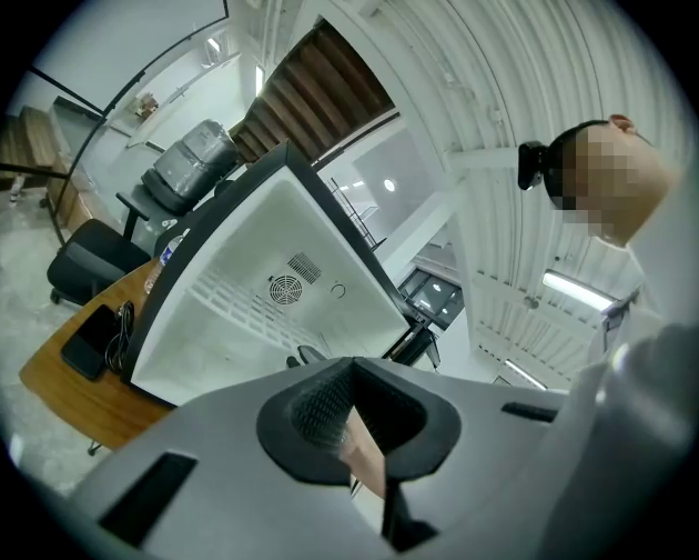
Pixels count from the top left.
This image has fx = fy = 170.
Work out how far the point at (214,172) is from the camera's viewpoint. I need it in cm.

Close to 145.5 centimetres.

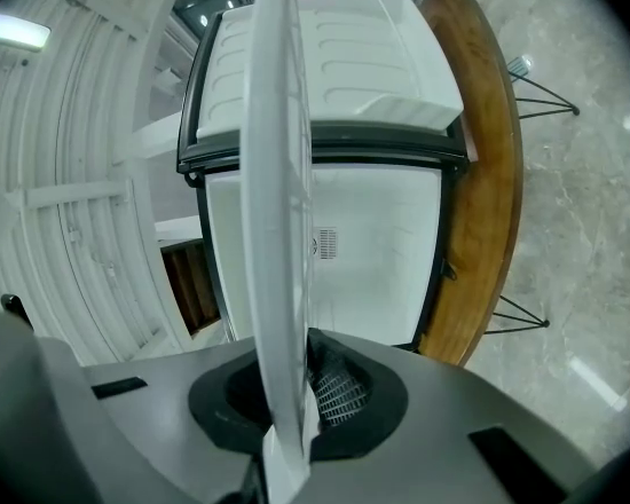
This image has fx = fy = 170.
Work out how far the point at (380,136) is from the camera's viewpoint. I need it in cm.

Close to 19.3 centimetres.

